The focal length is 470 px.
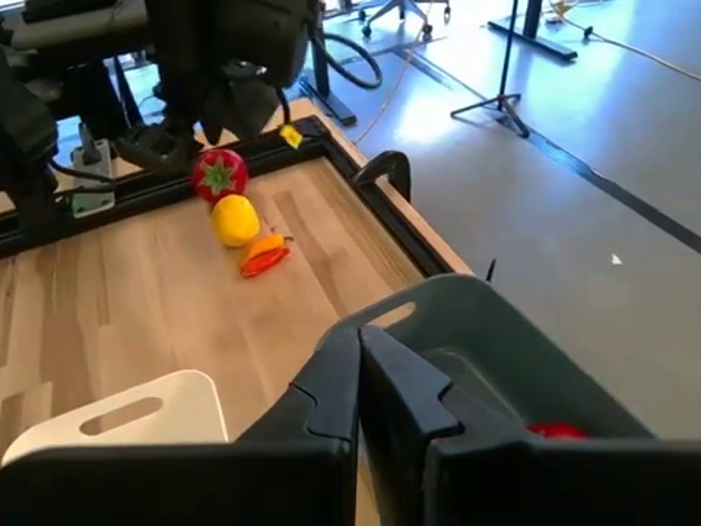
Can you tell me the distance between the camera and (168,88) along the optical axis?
1.334 ft

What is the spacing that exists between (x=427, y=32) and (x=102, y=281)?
11.086ft

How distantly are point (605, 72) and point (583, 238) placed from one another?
1.51 metres

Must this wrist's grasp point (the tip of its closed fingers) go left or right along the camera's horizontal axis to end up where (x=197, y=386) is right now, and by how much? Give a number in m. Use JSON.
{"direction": "left", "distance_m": 0.109}

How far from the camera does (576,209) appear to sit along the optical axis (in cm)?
192.5

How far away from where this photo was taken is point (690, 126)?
2.31m

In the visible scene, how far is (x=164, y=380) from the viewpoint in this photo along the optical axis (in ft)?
1.05

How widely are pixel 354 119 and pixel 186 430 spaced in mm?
2426

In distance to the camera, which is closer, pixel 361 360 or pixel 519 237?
pixel 361 360

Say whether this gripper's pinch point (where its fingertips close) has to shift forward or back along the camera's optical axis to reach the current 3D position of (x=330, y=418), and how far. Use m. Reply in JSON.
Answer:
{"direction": "back", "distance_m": 0.046}

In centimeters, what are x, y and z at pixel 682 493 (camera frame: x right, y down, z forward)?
(2.5, 1.7, 3.7)

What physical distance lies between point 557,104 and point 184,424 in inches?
106.22

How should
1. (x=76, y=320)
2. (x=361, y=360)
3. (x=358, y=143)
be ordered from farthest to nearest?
(x=358, y=143) > (x=76, y=320) > (x=361, y=360)

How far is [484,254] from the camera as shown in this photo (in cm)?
177.8

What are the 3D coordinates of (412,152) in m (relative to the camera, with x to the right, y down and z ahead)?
(0.294, -0.531, 2.310)

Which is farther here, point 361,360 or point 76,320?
point 76,320

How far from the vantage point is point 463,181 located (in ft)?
6.93

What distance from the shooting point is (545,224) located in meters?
1.87

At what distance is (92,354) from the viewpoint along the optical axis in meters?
0.43

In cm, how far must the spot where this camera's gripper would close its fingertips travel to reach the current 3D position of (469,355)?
30.2

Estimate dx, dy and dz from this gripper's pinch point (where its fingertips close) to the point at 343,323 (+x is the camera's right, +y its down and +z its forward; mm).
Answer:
(-8, 26, 239)

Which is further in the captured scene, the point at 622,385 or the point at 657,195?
the point at 657,195

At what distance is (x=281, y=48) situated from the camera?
353 millimetres

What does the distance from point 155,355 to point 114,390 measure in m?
0.04

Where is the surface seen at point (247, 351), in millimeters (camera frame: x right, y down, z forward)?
(-94, 80, 426)

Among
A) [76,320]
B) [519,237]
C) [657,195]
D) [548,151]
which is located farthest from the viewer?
[548,151]

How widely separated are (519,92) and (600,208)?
104.0 centimetres
